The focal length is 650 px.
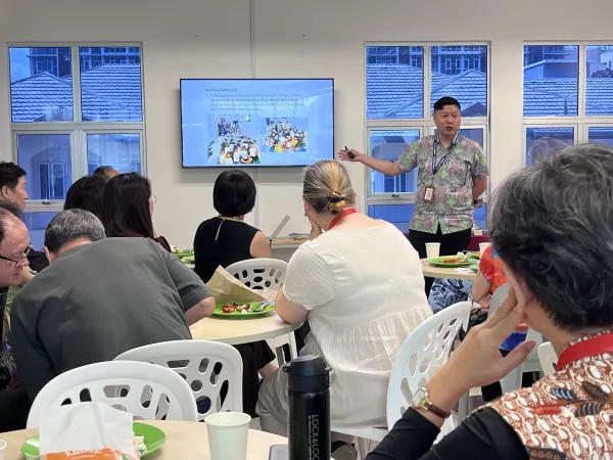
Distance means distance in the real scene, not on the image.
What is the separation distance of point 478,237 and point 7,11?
4657mm

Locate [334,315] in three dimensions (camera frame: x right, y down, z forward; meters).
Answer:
(0.10, 0.30, 2.29)

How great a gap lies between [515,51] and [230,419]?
5.82 meters

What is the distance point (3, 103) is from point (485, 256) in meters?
4.88

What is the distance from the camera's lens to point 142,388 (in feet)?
5.46

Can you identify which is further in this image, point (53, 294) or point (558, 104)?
point (558, 104)

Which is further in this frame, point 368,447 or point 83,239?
point 368,447

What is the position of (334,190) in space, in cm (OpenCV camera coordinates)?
(10, -15, 245)

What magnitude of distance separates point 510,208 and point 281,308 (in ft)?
5.10

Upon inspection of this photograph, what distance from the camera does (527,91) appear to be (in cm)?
639

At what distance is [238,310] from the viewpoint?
274cm

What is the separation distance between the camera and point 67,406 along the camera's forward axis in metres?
1.19

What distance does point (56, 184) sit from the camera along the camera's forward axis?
622 cm

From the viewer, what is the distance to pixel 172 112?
19.9 feet

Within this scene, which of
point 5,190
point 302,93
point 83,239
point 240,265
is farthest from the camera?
point 302,93

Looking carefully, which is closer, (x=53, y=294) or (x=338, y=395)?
(x=53, y=294)

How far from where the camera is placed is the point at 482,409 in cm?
83

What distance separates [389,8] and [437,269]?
3.26 m

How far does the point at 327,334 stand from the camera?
233cm

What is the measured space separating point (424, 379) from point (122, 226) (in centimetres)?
144

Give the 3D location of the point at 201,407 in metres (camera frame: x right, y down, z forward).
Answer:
(-0.38, 0.64, 2.36)

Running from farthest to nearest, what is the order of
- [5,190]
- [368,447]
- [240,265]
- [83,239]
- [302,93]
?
[302,93] → [5,190] → [240,265] → [368,447] → [83,239]

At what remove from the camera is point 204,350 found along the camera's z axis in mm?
1858
